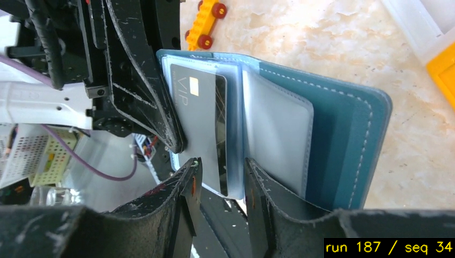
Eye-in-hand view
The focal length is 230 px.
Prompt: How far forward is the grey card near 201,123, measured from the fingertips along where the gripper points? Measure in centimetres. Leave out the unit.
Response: 2.0

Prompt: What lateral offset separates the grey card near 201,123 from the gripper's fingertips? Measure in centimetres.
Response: left: 1.3

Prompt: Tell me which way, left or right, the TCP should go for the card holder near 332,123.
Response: right

